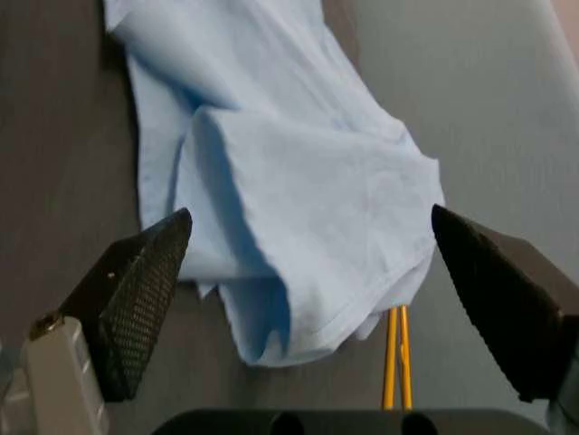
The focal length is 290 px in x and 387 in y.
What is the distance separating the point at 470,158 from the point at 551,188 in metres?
0.124

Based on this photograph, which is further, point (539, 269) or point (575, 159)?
point (575, 159)

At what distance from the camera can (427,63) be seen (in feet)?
2.123

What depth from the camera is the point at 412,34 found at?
688 mm

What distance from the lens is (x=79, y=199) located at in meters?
0.171

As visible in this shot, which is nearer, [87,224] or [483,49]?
[87,224]

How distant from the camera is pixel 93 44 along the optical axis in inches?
7.53

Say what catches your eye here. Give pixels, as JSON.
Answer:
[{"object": "garment", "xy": [299, 198]}, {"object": "hanger", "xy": [391, 359]}]

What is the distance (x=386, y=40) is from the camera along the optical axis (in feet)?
2.382

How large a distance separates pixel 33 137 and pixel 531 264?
225 millimetres

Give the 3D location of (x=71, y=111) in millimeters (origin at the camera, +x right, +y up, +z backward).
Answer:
(-130, 49, -176)

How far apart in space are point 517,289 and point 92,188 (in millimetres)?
209

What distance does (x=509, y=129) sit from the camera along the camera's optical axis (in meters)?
0.524

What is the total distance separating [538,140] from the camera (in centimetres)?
49.5

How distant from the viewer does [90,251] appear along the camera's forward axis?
0.171 meters

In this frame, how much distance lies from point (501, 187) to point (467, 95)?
15.9 cm

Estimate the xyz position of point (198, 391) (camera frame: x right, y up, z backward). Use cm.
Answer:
(-6.1, -8.8, -20.1)

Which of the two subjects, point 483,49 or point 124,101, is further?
point 483,49
